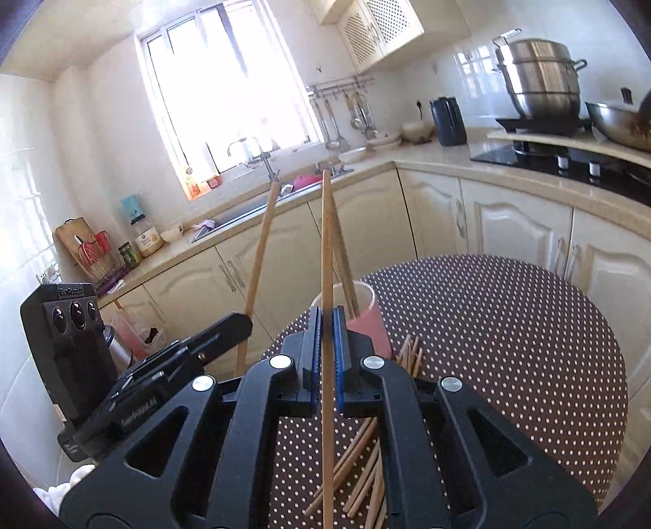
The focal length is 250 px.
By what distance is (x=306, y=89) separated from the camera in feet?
4.36

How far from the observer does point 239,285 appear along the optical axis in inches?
41.51

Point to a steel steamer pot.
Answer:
[537, 77]

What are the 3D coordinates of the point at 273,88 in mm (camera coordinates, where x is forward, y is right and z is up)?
(1370, -347, 1067)

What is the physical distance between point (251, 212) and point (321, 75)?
1.02 meters

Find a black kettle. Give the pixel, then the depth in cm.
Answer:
(448, 116), 89.7 cm

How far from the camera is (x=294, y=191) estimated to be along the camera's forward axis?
45.86 inches

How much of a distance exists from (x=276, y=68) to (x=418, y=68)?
0.92 meters

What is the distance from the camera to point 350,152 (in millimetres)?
1343

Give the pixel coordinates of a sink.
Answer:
[252, 204]

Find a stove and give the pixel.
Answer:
(541, 155)

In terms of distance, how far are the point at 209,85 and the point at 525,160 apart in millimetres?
1736

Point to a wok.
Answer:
(623, 122)

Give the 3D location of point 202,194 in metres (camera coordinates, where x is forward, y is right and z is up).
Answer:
(1.395, -0.766, 0.350)

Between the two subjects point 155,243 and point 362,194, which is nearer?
point 362,194

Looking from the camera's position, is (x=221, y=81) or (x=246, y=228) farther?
(x=221, y=81)

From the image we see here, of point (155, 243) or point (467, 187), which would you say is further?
point (155, 243)

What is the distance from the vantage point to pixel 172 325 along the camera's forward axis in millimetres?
1034

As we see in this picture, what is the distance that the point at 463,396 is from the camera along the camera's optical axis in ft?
0.19

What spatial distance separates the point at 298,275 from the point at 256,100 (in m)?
1.17

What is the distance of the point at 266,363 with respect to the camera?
0.253 feet

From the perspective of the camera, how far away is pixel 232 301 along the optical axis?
3.507 feet
